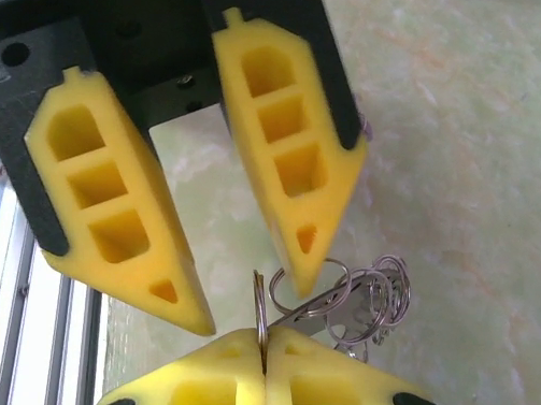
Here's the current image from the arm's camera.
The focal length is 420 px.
If you measured straight from the spot at pixel (296, 358) to the spot at pixel (129, 66) with a ruler, what would you get? Give it in cm.
=> 9.0
If you measured straight from the spot at pixel (421, 295) to the spot at pixel (237, 358) with a ruler, what would you get? Give it in cm.
=> 24.2
If you measured straight from the spot at pixel (127, 12) to the spot at pixel (464, 118) with a ruler, what would you get? Give it in cm.
=> 33.4
camera to the spot at pixel (237, 358) distance pls
Give it in cm.
=> 7.8
How far away does the spot at pixel (129, 66) sit from the point where this was shot? Give it in cm.
=> 11.6
